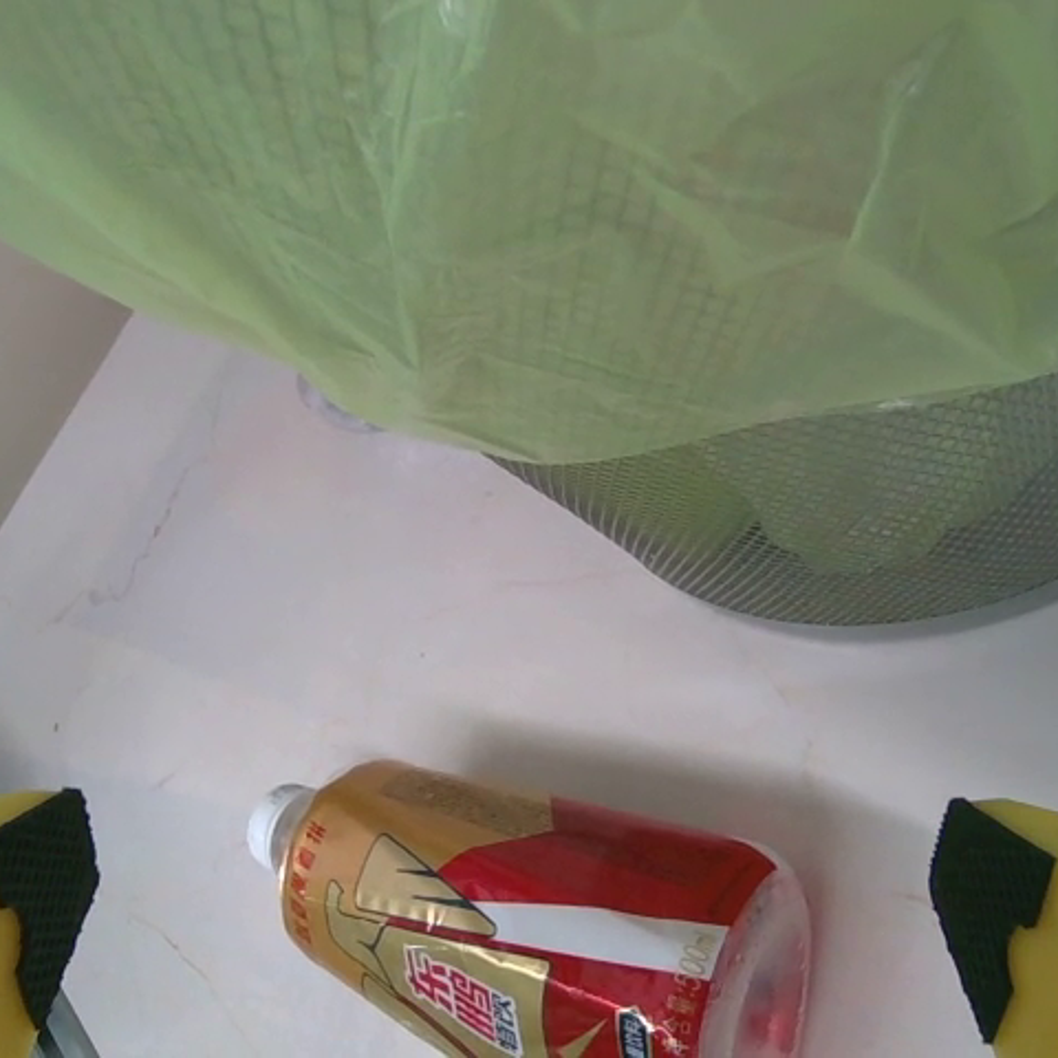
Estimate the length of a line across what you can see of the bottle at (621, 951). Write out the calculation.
Real span ≈ 14.7 cm
Edge pixels: (278, 876), (806, 992)
Span in pixels = √((806 − 278)² + (992 − 876)²) = 541 px
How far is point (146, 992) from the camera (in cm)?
35.5
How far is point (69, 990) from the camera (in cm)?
38.3
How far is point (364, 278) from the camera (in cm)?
11.2
